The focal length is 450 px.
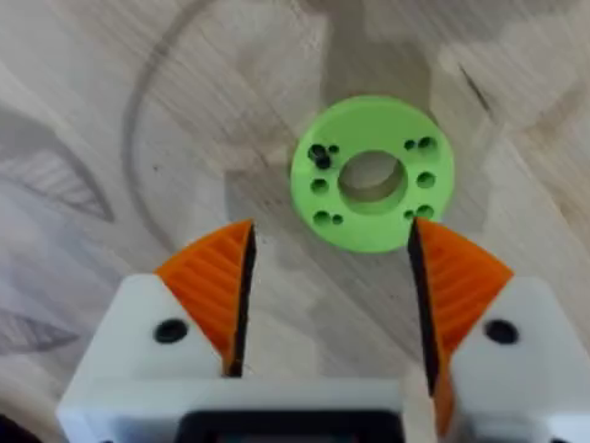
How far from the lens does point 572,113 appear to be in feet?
0.786

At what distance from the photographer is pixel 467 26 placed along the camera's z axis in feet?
0.735

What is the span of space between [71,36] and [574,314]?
1.146 ft

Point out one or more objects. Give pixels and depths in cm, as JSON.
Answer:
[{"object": "bright green round plastic disc", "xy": [371, 174], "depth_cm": 25.8}]

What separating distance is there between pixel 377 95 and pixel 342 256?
102 mm

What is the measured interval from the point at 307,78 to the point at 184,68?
65 millimetres

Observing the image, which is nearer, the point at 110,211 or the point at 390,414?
the point at 390,414

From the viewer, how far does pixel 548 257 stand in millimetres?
279

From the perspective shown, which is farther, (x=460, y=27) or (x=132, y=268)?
(x=132, y=268)

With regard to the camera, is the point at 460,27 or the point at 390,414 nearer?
the point at 390,414

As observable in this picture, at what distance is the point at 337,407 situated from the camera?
0.361 ft

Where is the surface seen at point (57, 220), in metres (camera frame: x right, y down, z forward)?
(-0.144, 0.000, 0.284)

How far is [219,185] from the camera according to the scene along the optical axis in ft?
0.880

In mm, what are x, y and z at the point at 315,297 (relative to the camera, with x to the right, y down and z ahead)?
(14, 50, 299)

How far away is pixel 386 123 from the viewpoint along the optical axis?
0.227m

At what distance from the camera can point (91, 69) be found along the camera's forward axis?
24.4cm

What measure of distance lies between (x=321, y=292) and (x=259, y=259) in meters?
0.047

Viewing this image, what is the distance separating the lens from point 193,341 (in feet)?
0.480
